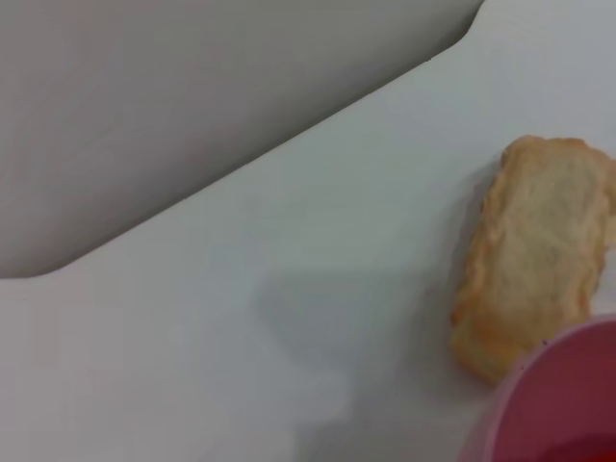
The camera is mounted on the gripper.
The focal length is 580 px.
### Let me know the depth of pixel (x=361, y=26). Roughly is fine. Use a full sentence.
The distance between the lens and pixel (x=361, y=26) is 39 cm.

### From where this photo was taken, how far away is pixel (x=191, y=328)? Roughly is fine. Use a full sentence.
The distance from the camera to pixel (x=191, y=328) comes out to 33 cm.

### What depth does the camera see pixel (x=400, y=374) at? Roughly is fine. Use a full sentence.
The distance from the camera to pixel (x=400, y=374) is 30 cm.

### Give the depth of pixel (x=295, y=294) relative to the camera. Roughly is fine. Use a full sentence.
In this image, the depth of pixel (x=295, y=294) is roughly 33 cm.

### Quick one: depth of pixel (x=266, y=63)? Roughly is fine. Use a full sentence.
From the viewpoint of this photo, pixel (x=266, y=63) is 36 cm away.

